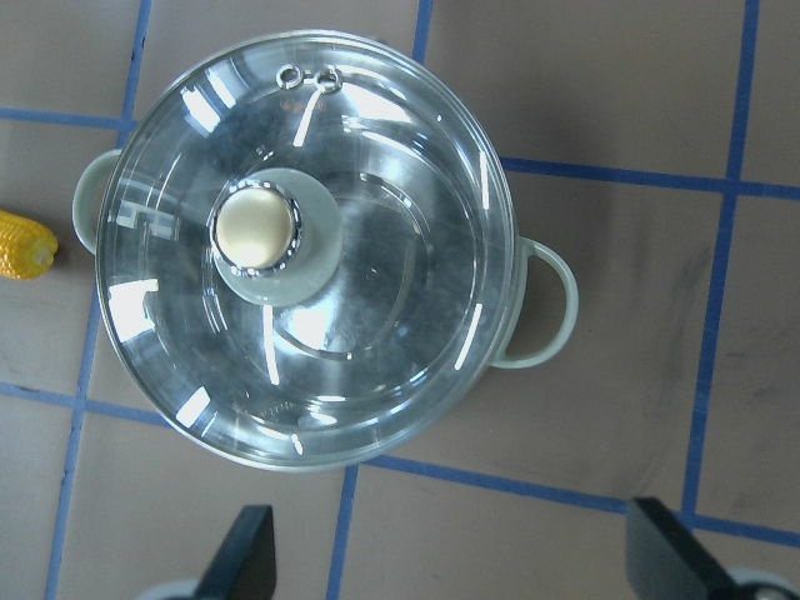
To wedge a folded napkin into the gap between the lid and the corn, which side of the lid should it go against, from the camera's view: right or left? left
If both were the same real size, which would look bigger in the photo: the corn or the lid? the lid
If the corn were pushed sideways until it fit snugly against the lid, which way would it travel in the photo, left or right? right
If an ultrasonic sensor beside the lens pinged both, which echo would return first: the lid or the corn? the lid
